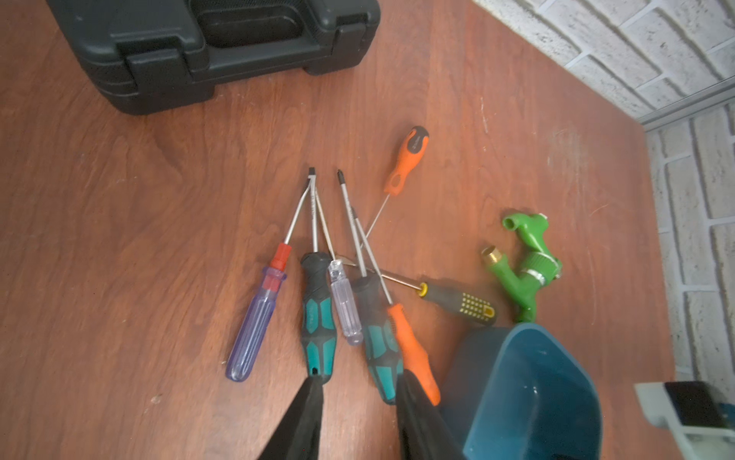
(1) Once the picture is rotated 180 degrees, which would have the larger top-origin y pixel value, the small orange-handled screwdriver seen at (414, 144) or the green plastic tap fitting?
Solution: the small orange-handled screwdriver
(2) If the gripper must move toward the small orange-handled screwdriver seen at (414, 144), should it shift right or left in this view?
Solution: right
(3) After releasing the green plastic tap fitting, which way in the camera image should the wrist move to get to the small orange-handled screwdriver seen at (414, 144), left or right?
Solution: left
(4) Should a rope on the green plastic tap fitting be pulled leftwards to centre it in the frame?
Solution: yes
